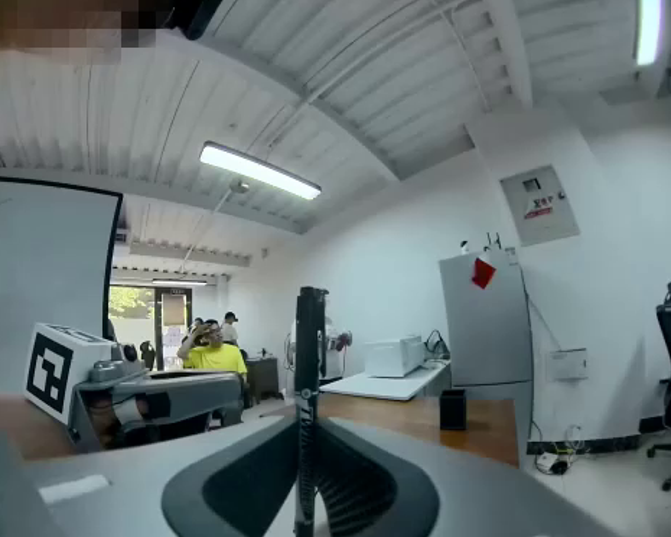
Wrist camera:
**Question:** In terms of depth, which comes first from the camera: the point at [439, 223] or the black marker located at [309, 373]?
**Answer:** The nearer one is the black marker located at [309, 373].

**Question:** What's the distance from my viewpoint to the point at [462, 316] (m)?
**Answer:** I'd estimate 1.309 metres.

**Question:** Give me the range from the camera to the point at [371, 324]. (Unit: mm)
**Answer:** About 2500 millimetres from the camera.

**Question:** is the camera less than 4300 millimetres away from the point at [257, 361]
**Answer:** Yes.

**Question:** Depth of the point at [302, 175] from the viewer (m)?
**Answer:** 2.538 metres.

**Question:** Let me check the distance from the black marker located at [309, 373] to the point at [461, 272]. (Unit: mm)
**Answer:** I get 1530 millimetres.

